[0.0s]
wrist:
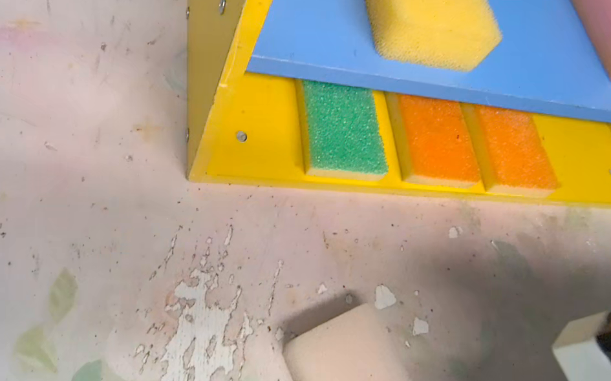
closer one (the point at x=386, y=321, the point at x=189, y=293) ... The point at x=189, y=293
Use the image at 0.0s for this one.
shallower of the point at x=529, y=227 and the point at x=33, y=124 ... The point at x=33, y=124
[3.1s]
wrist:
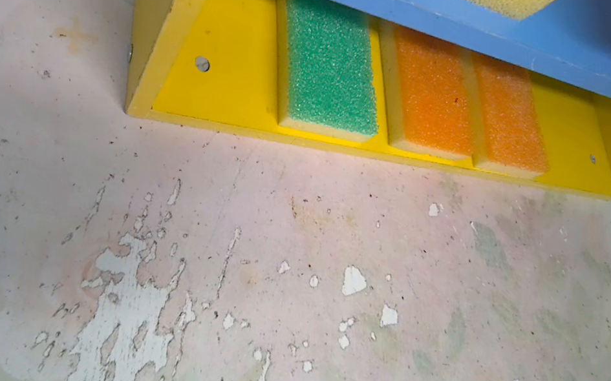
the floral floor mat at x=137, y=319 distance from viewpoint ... 22.9 centimeters
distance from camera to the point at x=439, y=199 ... 37.4 centimeters
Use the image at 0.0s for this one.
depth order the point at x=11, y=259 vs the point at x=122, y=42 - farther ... The point at x=122, y=42
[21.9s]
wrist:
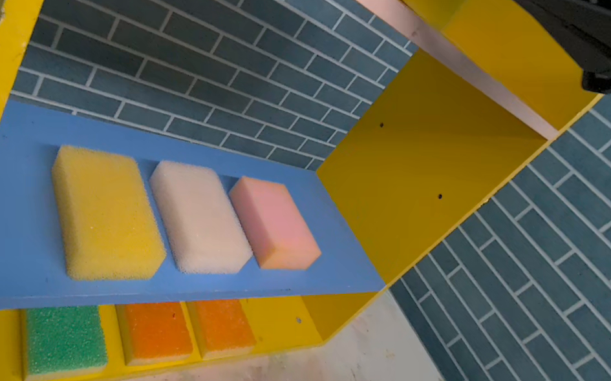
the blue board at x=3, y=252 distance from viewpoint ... 28.2 centimeters
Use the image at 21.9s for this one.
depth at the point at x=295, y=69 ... 78.6 centimeters
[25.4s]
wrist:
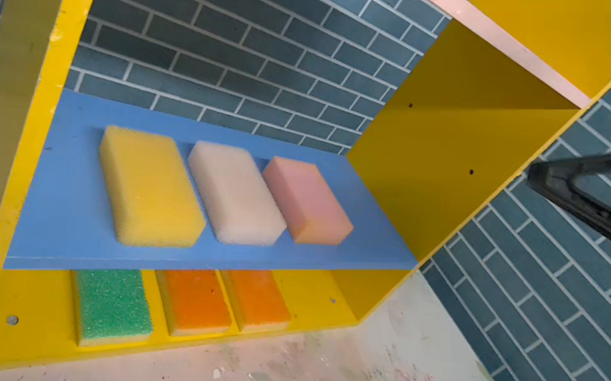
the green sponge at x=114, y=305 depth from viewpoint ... 42.1 centimeters
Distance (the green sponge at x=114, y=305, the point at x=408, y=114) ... 45.0 centimeters
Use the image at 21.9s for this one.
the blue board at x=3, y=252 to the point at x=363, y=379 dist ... 54.7 centimeters
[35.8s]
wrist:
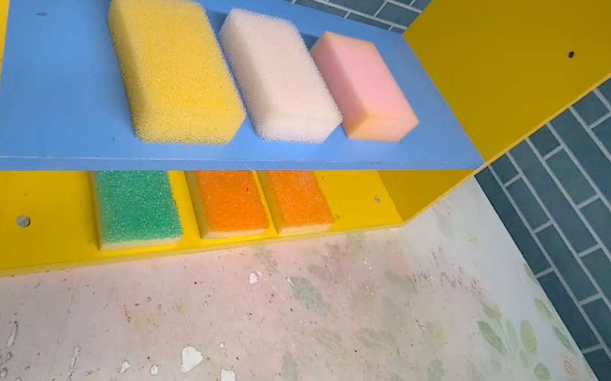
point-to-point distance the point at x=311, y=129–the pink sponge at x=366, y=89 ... 8.2 centimeters
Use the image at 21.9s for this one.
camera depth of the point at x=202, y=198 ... 41.9 centimeters
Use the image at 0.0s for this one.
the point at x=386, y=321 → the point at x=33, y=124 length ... 31.0 centimeters
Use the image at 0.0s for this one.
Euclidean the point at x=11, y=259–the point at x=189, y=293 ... 12.0 centimeters
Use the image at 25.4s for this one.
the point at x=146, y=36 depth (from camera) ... 62.5 centimeters
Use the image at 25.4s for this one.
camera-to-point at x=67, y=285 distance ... 42.4 centimeters
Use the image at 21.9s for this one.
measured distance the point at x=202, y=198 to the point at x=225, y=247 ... 5.6 centimeters
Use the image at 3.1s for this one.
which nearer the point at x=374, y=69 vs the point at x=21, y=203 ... The point at x=21, y=203
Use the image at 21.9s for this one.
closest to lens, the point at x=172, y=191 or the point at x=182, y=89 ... The point at x=172, y=191
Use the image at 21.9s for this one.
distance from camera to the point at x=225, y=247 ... 39.3 centimeters
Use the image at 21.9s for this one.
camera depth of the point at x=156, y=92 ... 68.3 centimeters
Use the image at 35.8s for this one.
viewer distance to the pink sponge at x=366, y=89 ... 39.3 centimeters
